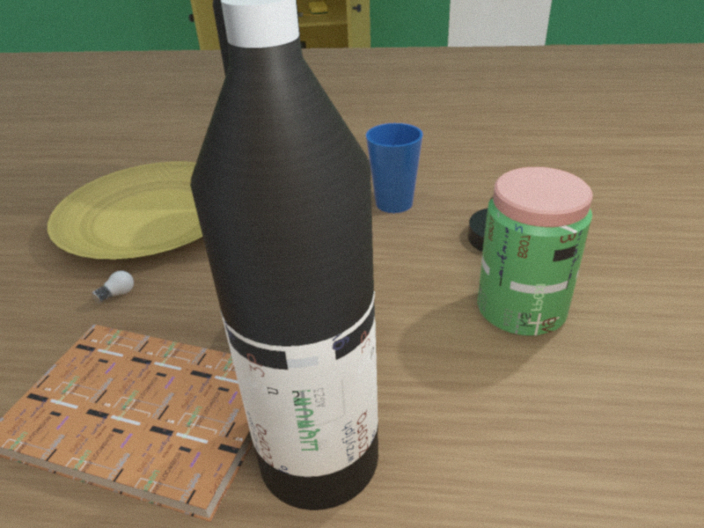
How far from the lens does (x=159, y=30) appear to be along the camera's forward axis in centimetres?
258.8

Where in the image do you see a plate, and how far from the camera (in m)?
(128, 213), 0.700 m

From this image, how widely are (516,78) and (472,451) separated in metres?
0.82

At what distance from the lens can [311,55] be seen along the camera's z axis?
3.964 ft

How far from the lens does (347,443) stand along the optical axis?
34.7 centimetres

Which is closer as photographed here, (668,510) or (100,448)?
(668,510)

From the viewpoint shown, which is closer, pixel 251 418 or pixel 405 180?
pixel 251 418

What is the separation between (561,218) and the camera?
427 mm

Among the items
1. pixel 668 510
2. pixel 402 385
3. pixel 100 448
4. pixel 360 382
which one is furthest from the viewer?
pixel 402 385

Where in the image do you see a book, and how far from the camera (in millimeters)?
(135, 421), 427 millimeters

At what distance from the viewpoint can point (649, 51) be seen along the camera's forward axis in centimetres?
112.9

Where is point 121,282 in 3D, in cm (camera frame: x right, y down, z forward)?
(-23.1, 1.9, 56.2)

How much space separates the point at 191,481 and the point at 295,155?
257mm

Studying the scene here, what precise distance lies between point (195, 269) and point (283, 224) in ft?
1.27

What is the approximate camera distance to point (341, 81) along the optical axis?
1.07m

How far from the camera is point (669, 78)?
1.00 metres

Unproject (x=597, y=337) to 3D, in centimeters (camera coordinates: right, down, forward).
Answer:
(21.8, 6.5, 49.8)

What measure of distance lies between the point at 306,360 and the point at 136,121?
79.5 centimetres

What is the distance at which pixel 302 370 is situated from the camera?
29.8 centimetres
